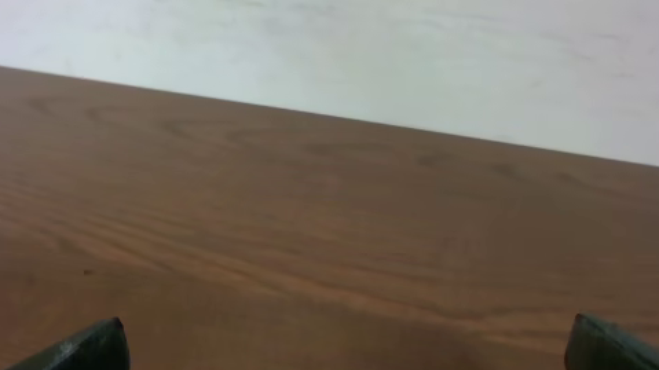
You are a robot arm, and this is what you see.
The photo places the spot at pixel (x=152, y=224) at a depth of forty centimetres.
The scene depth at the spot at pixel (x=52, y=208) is forty-one centimetres.
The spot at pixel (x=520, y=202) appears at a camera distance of forty-seven centimetres.
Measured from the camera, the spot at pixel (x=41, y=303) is thirty-two centimetres away.
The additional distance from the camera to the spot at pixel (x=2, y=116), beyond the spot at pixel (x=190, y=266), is twenty-one centimetres.
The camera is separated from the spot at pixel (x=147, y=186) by forty-five centimetres.
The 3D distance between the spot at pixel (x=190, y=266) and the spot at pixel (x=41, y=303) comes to ten centimetres.
